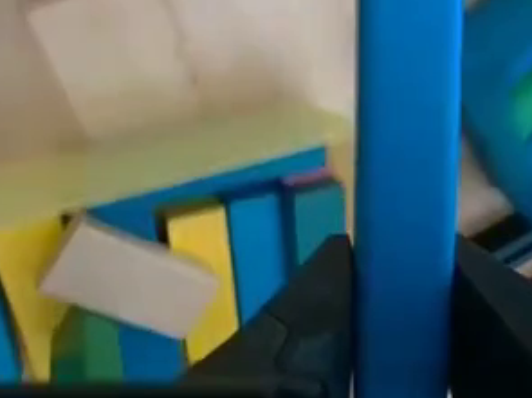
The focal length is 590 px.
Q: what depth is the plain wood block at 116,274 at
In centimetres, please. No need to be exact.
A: 22cm.
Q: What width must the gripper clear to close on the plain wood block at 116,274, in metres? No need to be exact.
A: 0.03m.
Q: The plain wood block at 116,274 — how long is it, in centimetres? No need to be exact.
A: 6cm.
